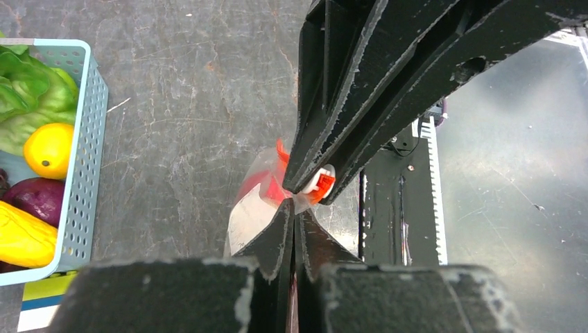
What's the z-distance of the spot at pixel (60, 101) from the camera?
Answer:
37.2cm.
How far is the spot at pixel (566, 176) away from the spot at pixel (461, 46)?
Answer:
61.7cm.
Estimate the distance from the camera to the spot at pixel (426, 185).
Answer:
47.5cm.
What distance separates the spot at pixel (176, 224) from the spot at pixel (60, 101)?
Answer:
21.0cm.
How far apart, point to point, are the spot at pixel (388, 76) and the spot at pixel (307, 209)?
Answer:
6.2cm.
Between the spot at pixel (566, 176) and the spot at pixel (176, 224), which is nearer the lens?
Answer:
The spot at pixel (176, 224).
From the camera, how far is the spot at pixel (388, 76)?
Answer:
9.4cm.
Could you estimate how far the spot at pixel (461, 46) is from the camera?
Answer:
8.5cm.
